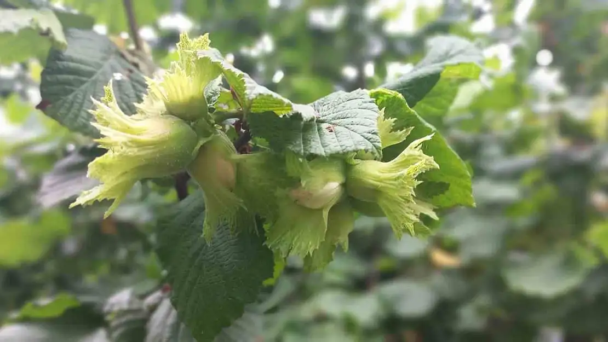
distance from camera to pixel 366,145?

The photo places pixel 366,145 at a depth of 9.4 in.

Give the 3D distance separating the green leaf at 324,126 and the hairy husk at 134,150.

The direct distance between the green leaf at 324,126 and the hairy husk at 134,150 works out to 2.3 in.

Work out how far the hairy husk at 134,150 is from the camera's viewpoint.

The hairy husk at 134,150 is at a depth of 9.6 in.

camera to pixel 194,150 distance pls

The z-distance from the camera to pixel 194,150 is 10.0 in.

